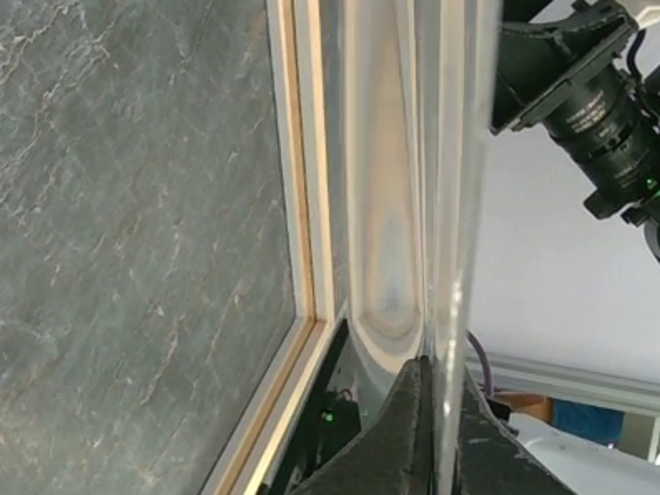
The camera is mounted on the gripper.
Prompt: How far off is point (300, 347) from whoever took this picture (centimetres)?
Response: Around 49.3 centimetres.

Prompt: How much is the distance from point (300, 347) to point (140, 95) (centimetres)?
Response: Around 24.8 centimetres.

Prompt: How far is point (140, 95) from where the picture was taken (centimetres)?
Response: Around 28.3 centimetres.

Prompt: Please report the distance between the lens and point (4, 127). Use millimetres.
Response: Around 222 millimetres.

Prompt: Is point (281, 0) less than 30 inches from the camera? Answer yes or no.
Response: Yes.

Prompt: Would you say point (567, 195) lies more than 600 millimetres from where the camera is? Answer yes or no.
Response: Yes.

